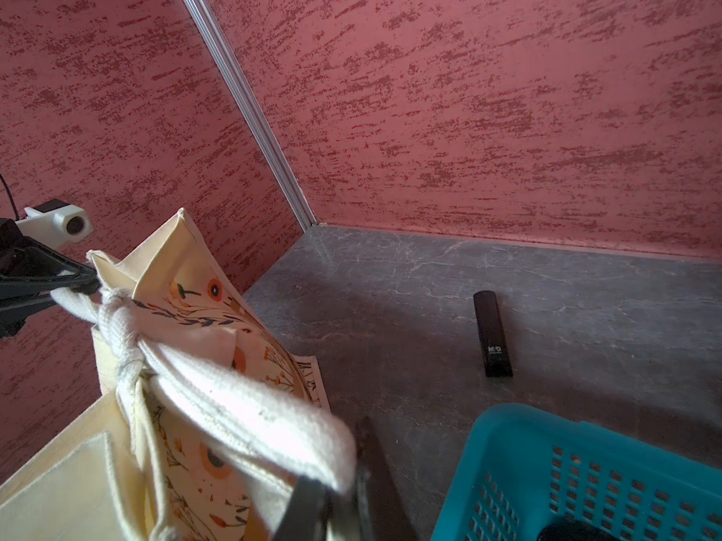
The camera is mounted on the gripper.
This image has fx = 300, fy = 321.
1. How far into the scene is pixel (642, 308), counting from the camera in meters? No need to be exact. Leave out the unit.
0.38
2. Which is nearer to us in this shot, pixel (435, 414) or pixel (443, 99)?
pixel (435, 414)
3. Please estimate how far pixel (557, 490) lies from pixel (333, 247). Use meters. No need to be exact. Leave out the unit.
0.56
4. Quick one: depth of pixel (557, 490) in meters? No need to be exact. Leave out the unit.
0.25
